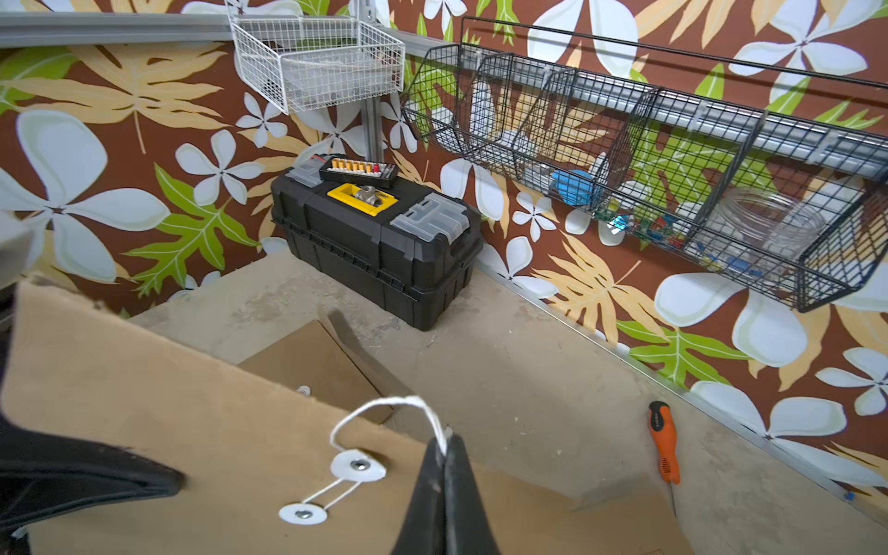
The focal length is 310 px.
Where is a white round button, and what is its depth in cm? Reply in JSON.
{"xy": [300, 513], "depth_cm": 16.5}
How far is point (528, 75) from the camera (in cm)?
49.0
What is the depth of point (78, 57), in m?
0.427
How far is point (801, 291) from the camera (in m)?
0.300
